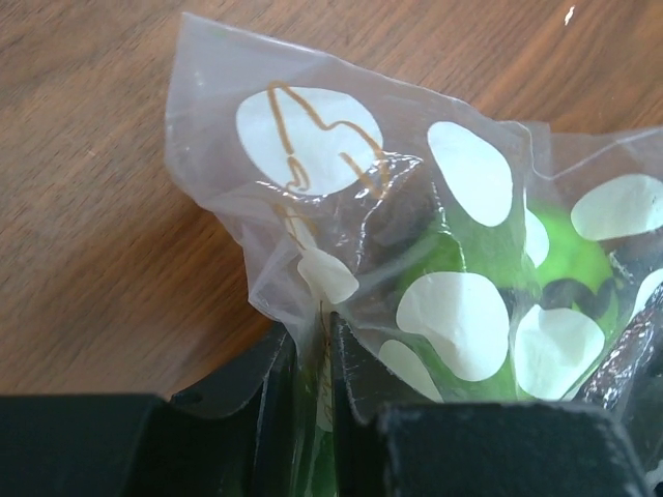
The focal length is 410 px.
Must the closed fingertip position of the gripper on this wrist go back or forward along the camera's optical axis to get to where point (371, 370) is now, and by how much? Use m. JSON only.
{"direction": "back", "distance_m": 0.057}

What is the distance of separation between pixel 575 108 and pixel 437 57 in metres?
0.088

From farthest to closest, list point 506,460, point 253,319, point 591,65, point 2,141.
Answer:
point 591,65, point 253,319, point 2,141, point 506,460

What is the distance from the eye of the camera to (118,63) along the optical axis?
0.444 ft

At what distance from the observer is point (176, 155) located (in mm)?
149

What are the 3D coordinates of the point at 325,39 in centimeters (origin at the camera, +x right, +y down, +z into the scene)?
(-0.5, -8.3, 15.7)

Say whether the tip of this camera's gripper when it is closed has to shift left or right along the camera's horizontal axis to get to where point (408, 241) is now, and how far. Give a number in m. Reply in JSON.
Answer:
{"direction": "right", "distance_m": 0.034}

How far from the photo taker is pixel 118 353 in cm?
16.0

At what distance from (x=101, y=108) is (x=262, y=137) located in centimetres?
5.5

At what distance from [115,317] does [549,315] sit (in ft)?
0.563

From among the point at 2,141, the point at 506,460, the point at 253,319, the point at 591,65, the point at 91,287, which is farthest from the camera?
the point at 591,65

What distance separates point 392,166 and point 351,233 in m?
0.031

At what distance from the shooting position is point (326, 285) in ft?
0.477

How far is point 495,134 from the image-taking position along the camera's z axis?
7.51 inches

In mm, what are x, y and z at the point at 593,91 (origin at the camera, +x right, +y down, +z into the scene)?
(135, -85, 211)

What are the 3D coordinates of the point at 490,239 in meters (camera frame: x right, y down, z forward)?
(0.056, -0.005, 0.149)

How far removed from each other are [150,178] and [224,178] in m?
0.026

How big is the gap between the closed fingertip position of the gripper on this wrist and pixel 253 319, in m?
0.041

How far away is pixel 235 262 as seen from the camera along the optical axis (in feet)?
0.549

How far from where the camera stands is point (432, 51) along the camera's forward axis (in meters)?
0.174

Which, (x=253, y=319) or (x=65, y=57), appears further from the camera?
(x=253, y=319)

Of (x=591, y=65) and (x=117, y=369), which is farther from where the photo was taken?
(x=591, y=65)

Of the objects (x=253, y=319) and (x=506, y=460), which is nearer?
(x=506, y=460)

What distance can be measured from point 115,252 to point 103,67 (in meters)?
0.064

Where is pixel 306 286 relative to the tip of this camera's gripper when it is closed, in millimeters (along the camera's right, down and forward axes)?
(-3, -12, -1)

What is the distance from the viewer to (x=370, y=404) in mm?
70

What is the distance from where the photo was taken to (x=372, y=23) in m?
0.162
